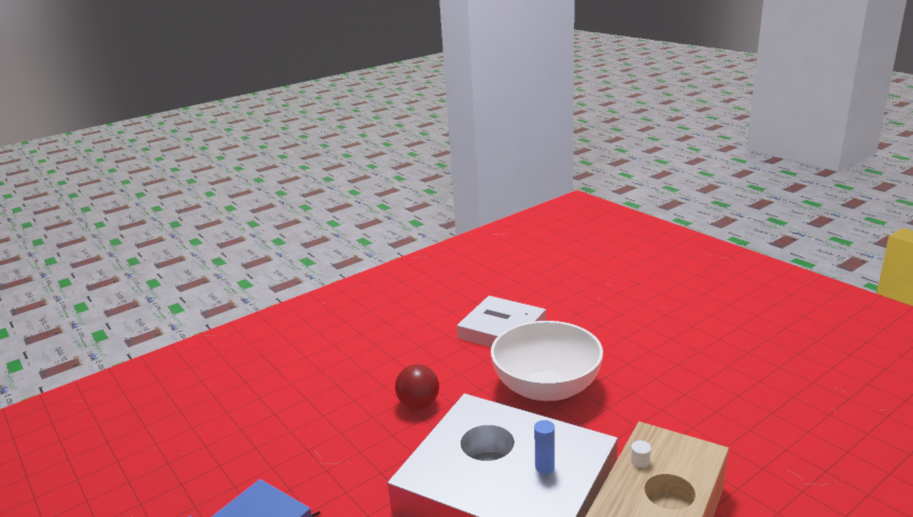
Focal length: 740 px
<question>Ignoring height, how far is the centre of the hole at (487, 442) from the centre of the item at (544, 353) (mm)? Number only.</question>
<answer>139</answer>
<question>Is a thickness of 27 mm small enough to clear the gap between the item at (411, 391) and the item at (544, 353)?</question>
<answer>Yep</answer>
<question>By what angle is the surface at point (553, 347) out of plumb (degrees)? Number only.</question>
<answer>39</answer>
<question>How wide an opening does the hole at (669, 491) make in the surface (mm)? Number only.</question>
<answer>38</answer>
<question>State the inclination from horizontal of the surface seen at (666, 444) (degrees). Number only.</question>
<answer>0</answer>
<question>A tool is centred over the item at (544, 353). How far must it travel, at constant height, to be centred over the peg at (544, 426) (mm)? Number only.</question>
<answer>158</answer>
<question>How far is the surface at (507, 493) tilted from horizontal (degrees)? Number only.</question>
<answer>0</answer>
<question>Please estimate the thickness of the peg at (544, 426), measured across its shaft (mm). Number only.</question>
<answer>17</answer>
